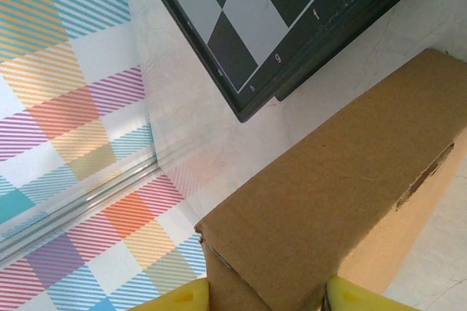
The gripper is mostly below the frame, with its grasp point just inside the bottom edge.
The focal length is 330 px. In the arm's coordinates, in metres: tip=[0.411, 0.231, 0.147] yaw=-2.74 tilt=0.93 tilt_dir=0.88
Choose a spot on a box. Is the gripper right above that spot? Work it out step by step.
Box: pixel (342, 205)
Spot straight below the gripper: (454, 137)
Error right in the picture ≈ -0.003 m
Error up in the picture ≈ 0.012 m (as if seen from straight overhead; perspective puts the point's pixel below the landing spot)
Picture right, in the arm's axes = (cos(yaw), sin(yaw)) = (cos(-2.74), sin(-2.74)) = (-0.920, -0.391)
Picture up, in the arm's axes = (-sin(yaw), cos(yaw)) = (0.391, -0.920)
Move = error right · picture right + error up · picture up = -0.003 · (-0.920, -0.391) + 0.012 · (0.391, -0.920) = (0.007, -0.010) m
Goal = tip + move = (0.411, 0.231) + (0.007, -0.010) = (0.418, 0.221) m
Length of the move = √(0.007² + (-0.010)²) = 0.012 m
Lined up (within 0.02 m)? 0.012 < 0.02, so yes
